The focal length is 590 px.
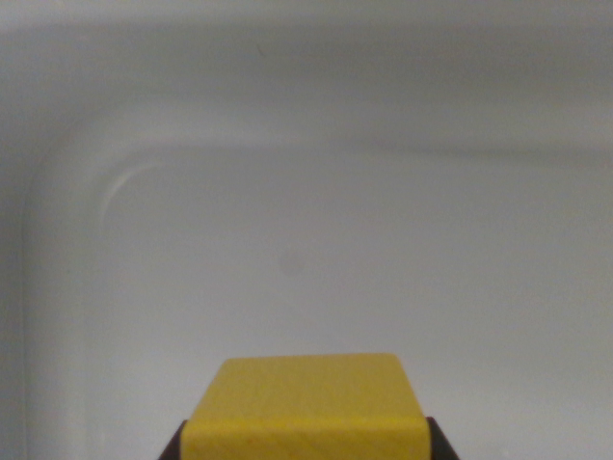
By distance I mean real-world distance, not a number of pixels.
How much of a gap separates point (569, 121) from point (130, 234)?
249 mm

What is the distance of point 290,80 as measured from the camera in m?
0.320

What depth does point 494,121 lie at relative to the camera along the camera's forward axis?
320 millimetres

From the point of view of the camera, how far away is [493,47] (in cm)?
31.5

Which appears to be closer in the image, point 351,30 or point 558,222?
point 351,30

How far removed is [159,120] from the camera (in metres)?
0.327

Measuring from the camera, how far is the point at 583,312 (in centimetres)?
32.9

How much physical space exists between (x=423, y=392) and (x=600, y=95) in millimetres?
189

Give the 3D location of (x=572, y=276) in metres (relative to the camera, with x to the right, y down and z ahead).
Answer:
(0.147, 0.026, 0.328)

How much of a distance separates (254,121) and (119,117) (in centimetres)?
7.3

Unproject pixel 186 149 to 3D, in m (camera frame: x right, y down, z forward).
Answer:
(-0.067, -0.045, 0.330)

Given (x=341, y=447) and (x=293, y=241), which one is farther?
(x=293, y=241)

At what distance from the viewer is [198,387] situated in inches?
13.50

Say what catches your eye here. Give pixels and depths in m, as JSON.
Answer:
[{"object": "white tray", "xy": [66, 183], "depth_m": 0.330}]

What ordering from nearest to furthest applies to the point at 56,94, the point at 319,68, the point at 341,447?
the point at 341,447, the point at 56,94, the point at 319,68

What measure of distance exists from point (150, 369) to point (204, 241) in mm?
82

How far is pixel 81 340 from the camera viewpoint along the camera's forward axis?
13.44 inches

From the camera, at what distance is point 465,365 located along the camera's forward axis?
33.5 centimetres
